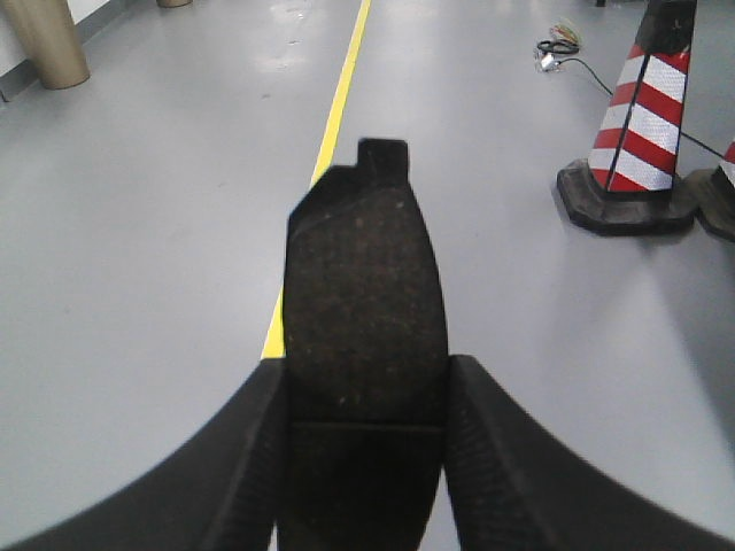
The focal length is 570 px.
* **farther object (the surface at 17,395 | the surface at 240,44):** The surface at 240,44.
* **3D dist the surface at 17,395 to the surface at 465,435:** 158 cm.
* **how much farther the surface at 75,333 is than the surface at 465,435:** 144 cm.
